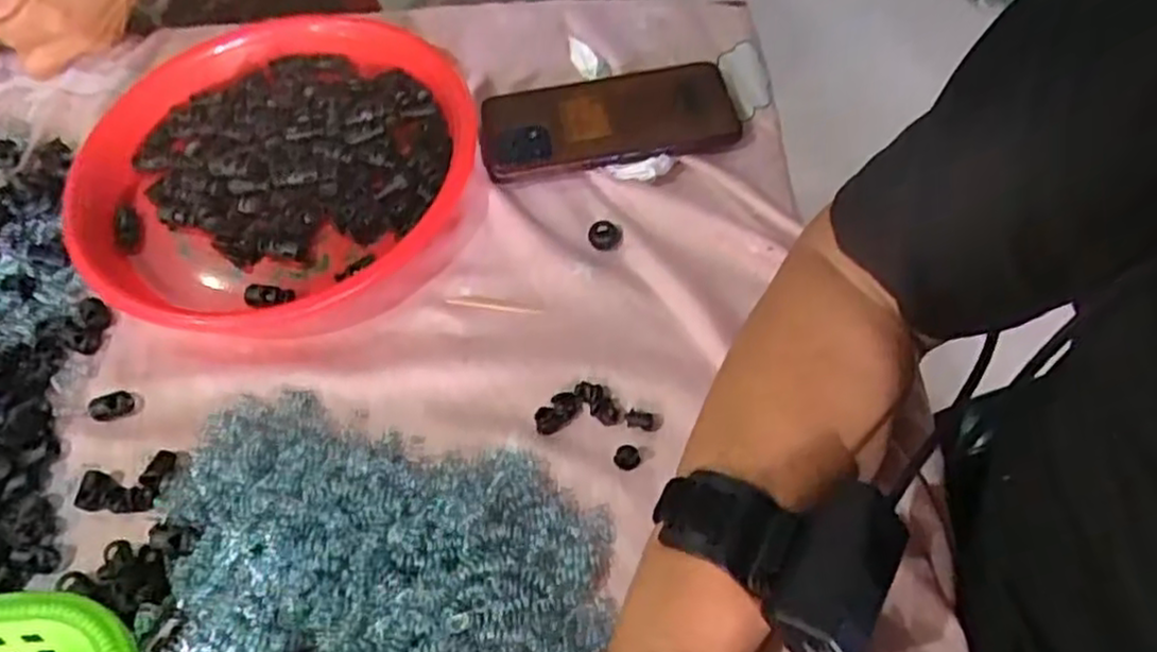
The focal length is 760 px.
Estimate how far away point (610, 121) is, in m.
0.499
